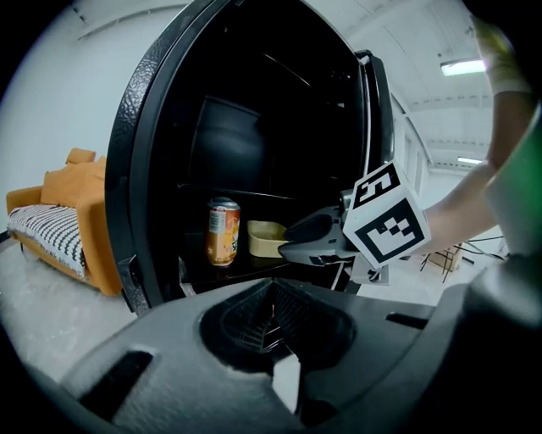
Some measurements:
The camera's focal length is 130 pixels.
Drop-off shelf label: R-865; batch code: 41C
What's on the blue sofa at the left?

The sofa is orange, not blue; a black-and-white patterned cloth is on it

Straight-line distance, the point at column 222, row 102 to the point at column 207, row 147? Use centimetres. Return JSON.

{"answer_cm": 15.5}

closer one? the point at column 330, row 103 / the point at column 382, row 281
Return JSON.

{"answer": "point at column 382, row 281"}

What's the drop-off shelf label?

R-865

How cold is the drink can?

Can't tell from the photo

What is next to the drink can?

A small yellowish container

